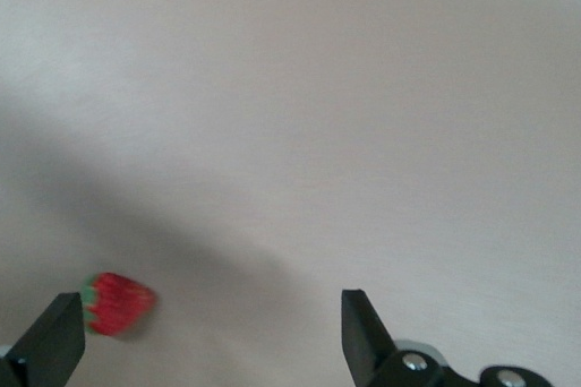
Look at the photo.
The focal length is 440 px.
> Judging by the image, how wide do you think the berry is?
approx. 4 centimetres
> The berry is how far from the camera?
approx. 23 centimetres
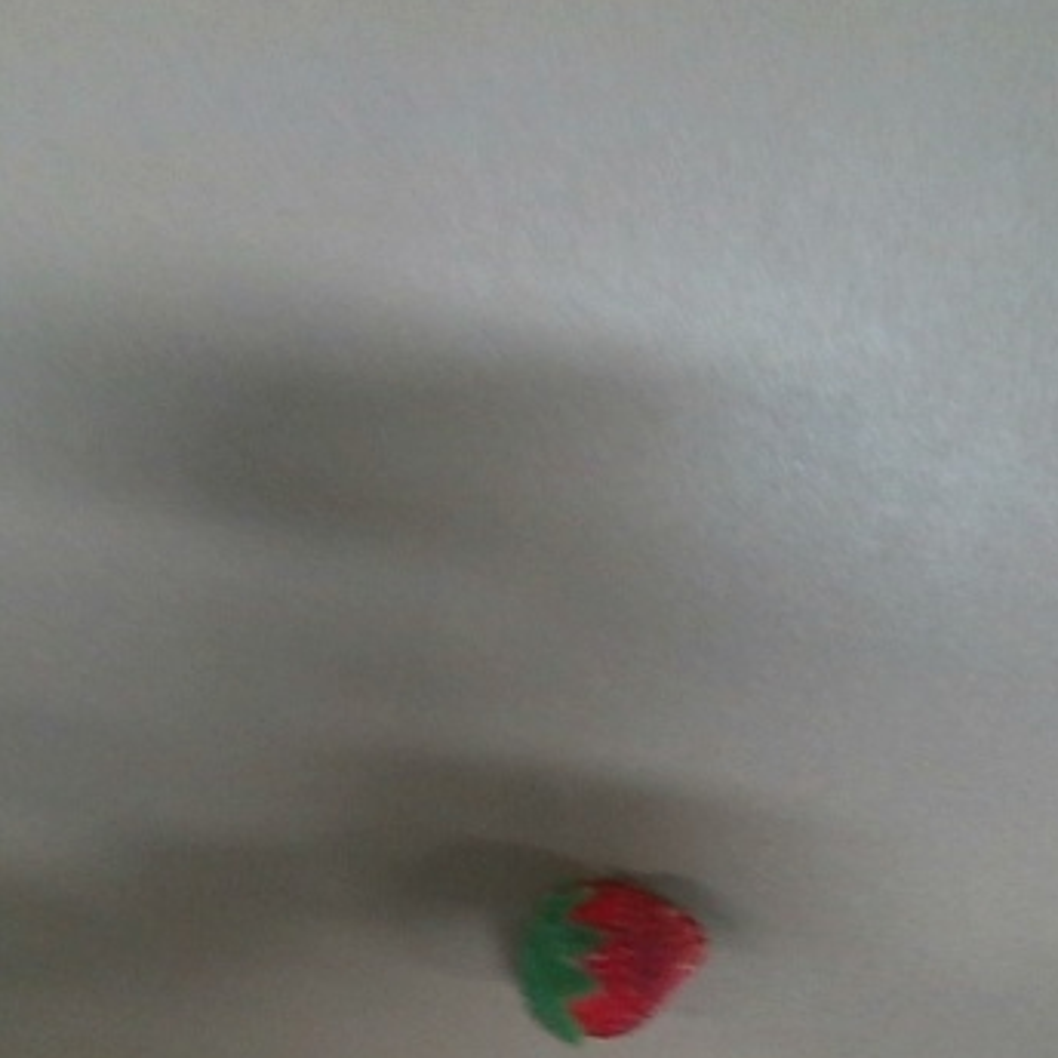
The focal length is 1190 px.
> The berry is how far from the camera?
approx. 22 centimetres
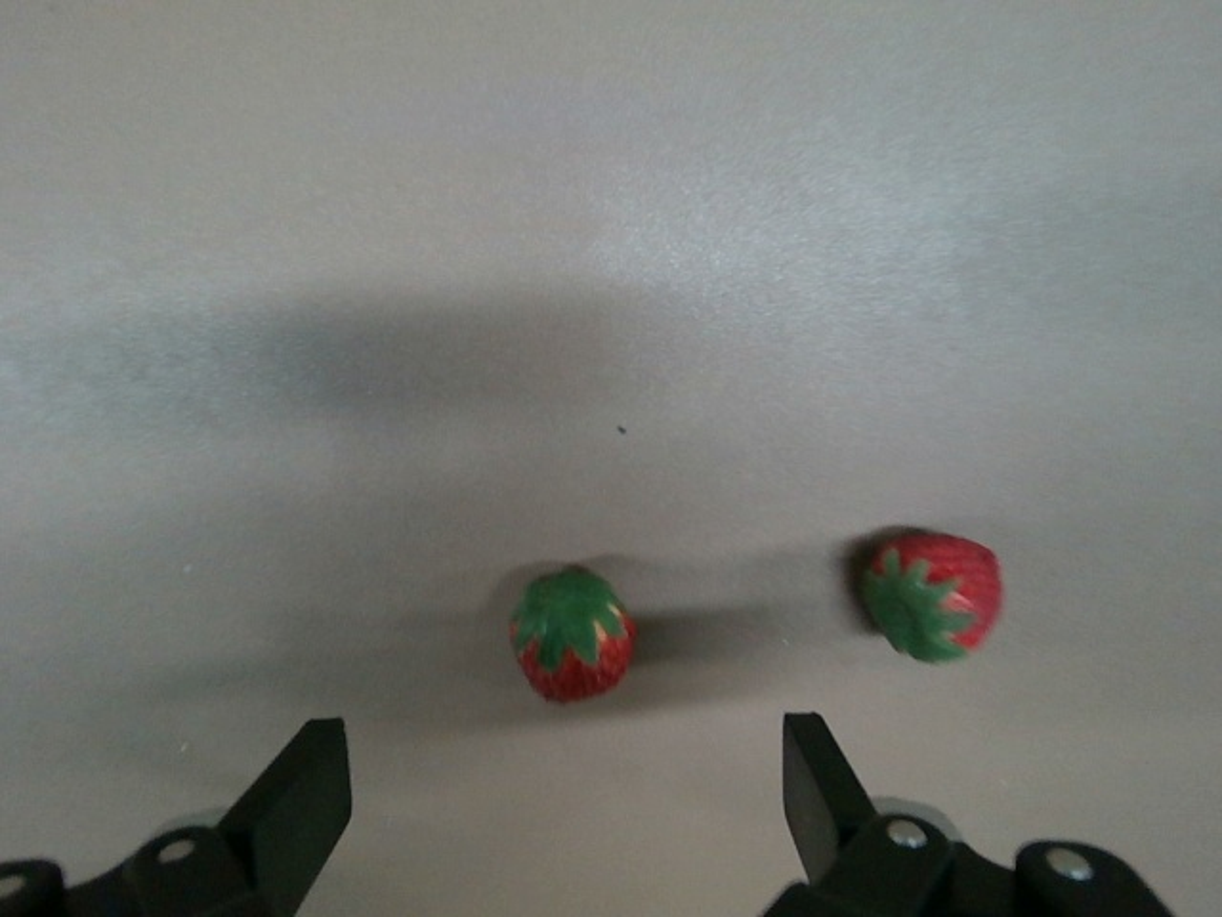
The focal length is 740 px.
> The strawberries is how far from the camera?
approx. 18 centimetres
